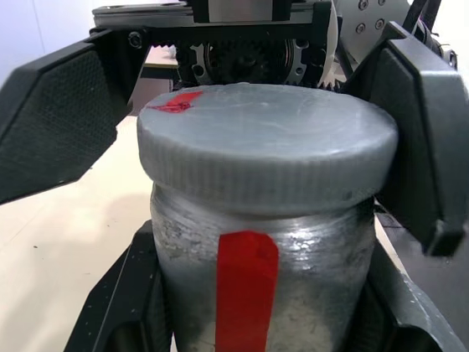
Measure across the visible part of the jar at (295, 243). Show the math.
True size: about 4.2 cm
Endpoints: (156, 243), (373, 243)
Size in pixels = 373 - 156 = 217 px
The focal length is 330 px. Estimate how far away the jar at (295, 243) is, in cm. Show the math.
Distance = focal length * true size / size in pixels = 330 * 4.2 / 217 = 6.4 cm
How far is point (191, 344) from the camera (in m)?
0.068
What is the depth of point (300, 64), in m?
0.116
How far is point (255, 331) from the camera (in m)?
0.060
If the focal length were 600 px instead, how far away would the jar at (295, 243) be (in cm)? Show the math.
Distance = focal length * true size / size in pixels = 600 * 4.2 / 217 = 11.6 cm
